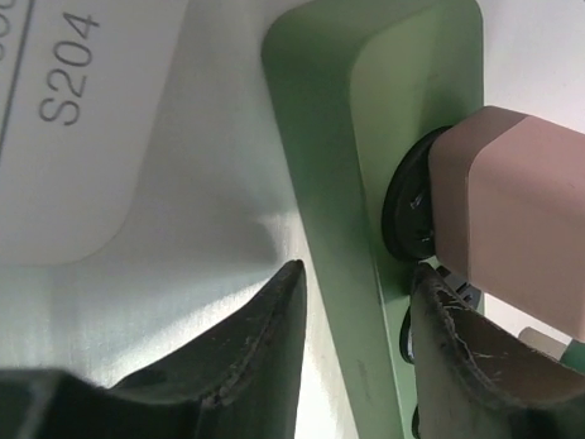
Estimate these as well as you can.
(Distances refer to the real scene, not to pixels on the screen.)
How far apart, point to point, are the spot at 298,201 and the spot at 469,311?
around 0.063 m

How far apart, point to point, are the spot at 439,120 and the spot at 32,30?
around 0.088 m

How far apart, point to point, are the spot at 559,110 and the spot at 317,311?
around 0.142 m

